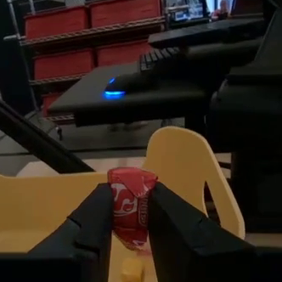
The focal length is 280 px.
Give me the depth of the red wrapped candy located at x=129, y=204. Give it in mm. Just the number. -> 97
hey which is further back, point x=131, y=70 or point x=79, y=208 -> point x=131, y=70
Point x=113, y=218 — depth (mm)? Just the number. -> 92
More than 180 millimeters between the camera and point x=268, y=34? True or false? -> true
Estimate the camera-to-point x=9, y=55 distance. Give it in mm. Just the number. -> 2891
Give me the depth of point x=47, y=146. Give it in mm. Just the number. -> 286
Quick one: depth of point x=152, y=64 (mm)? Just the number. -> 732
